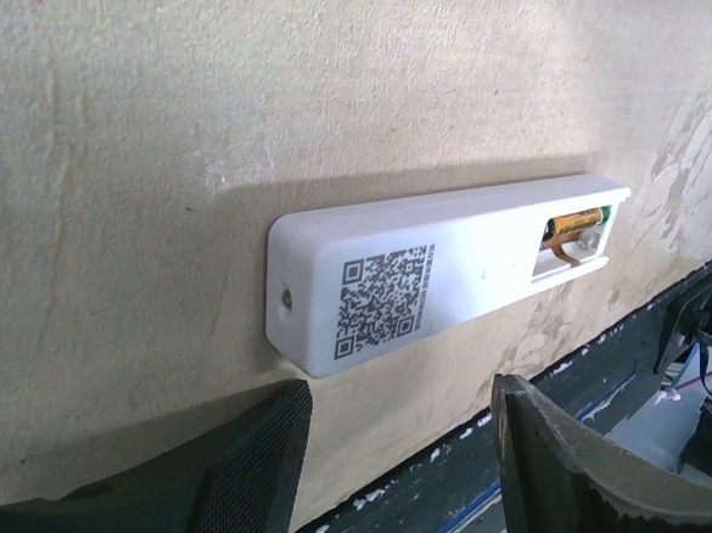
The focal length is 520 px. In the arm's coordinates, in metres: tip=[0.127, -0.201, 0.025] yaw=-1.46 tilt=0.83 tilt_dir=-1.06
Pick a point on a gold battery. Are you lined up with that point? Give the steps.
Gold battery: at (576, 224)
Spot straight below the gripper: (361, 350)
Error right in the image ≈ 0.083 m
Error up in the image ≈ 0.024 m
Image right, in the arm's axes = (cos(yaw), sin(yaw)) = (cos(-1.46), sin(-1.46)) = (0.111, -0.994)
Image up, in the arm's axes = (-sin(yaw), cos(yaw)) = (0.994, 0.111)
Move = error right × image right + error up × image up = 0.083 × (0.111, -0.994) + 0.024 × (0.994, 0.111) = (0.033, -0.080) m
Target = tip + move = (0.127, -0.201) + (0.033, -0.080) = (0.160, -0.281) m
Length of the move = √(0.033² + (-0.080)²) = 0.087 m
Lined up (within 0.02 m)? 0.087 ≥ 0.02, so no
